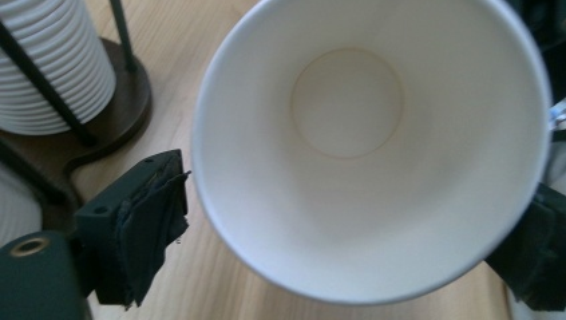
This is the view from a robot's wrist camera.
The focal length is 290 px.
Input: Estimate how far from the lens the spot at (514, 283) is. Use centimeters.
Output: 6.5 cm.
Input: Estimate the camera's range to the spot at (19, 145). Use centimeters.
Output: 16.8 cm.
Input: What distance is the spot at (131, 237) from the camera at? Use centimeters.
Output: 6.4 cm.
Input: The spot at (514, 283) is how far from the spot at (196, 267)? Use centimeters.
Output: 14.9 cm.
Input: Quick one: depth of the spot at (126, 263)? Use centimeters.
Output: 6.2 cm.
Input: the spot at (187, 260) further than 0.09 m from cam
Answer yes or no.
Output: Yes.
